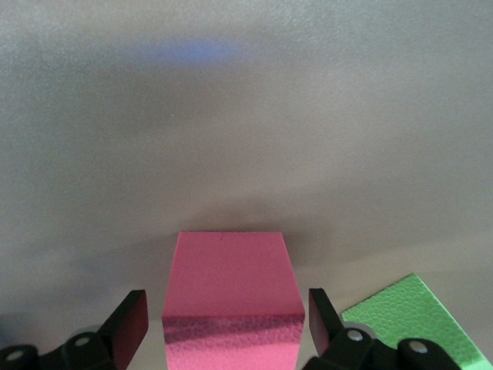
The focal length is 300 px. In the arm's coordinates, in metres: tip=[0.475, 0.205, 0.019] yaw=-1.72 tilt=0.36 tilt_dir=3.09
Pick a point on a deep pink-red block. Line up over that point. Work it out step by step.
Deep pink-red block: pixel (233, 314)
Going straight down, the gripper lands at: (228, 294)
Offset right in the picture ≈ 0.004 m
Offset up in the picture ≈ 0.024 m (as if seen from straight overhead; perspective puts the point's pixel below the landing spot)
Picture right, in the arm's axes = (cos(yaw), sin(yaw)) = (cos(-1.72), sin(-1.72)) = (-0.149, -0.989)
Picture up, in the arm's axes = (-sin(yaw), cos(yaw)) = (0.989, -0.149)
Move = offset right * picture right + offset up * picture up = 0.004 * (-0.149, -0.989) + 0.024 * (0.989, -0.149) = (0.023, -0.008) m
Goal = tip + move = (0.475, 0.205) + (0.023, -0.008) = (0.498, 0.197) m
Length of the move = sqrt(0.023^2 + (-0.008)^2) = 0.024 m
Already lined up (within 0.02 m)? 0.024 >= 0.02, so no
